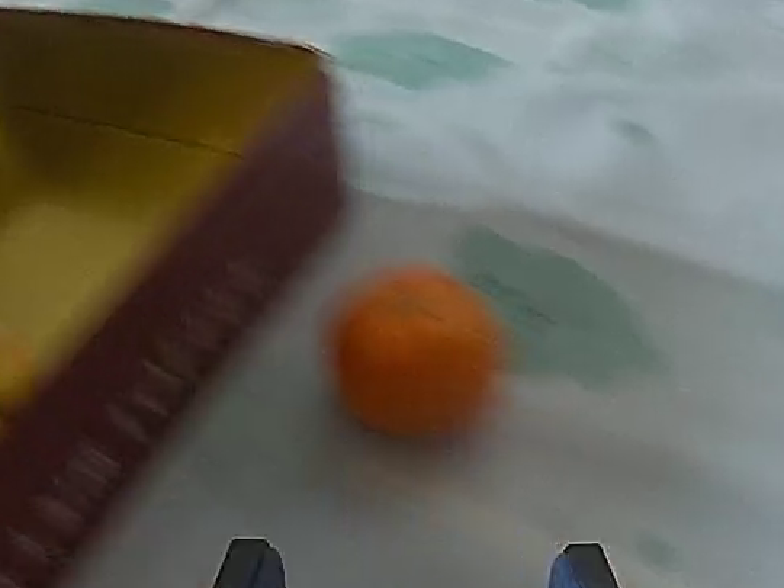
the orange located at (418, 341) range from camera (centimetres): 19.4
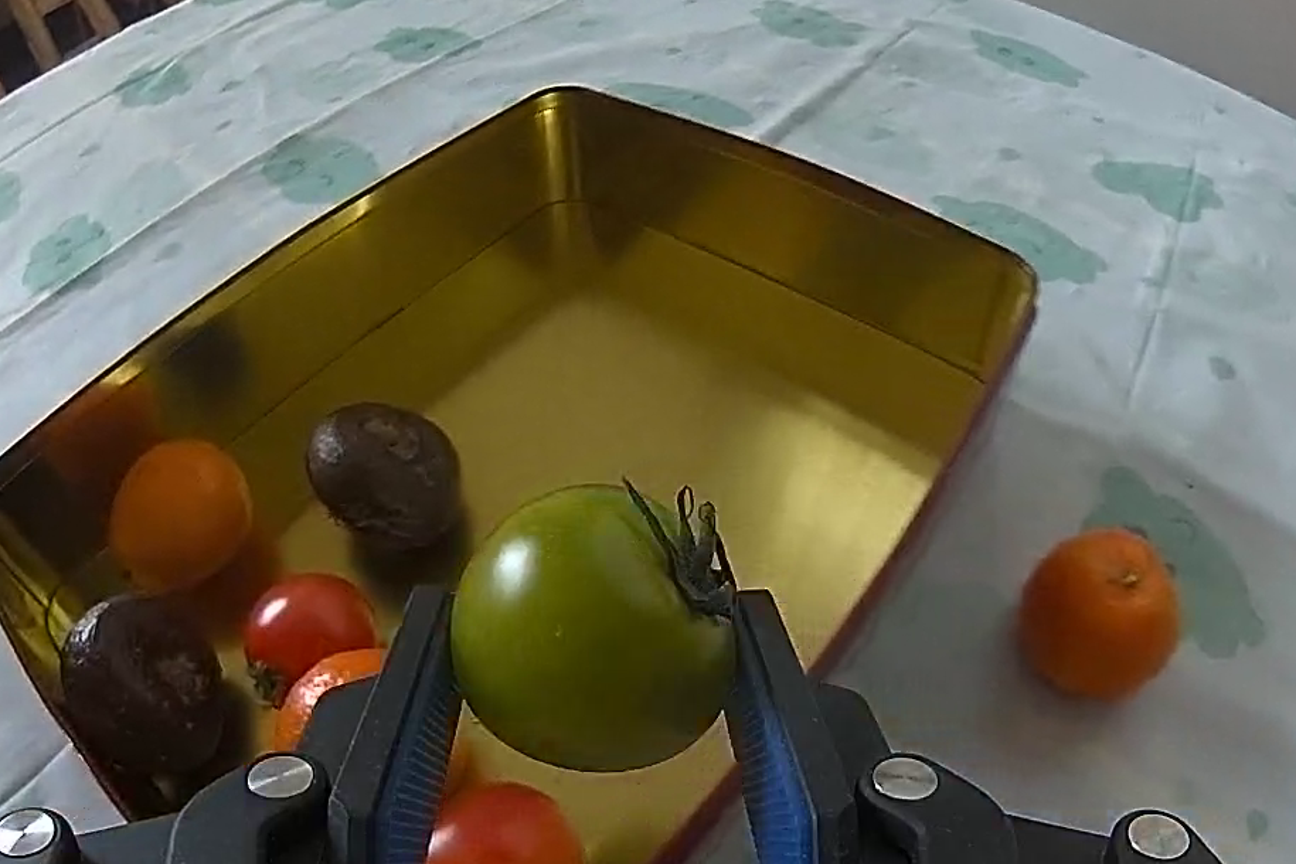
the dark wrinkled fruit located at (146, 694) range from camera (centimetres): 15.6
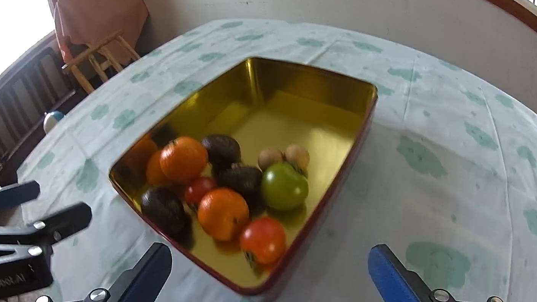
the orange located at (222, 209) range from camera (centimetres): 16.3
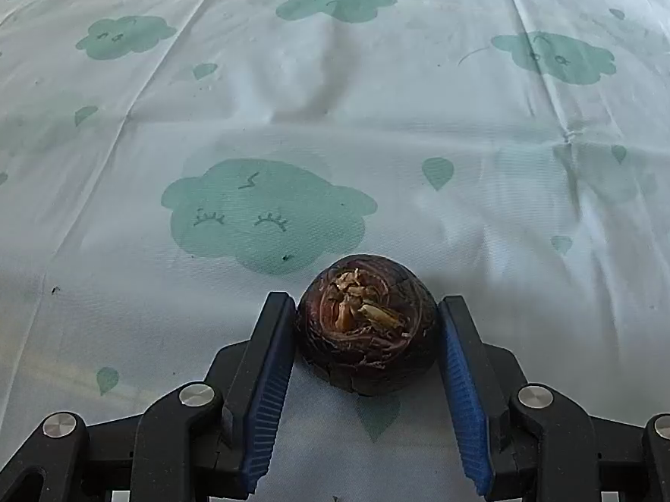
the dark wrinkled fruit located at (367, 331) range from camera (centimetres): 10.6
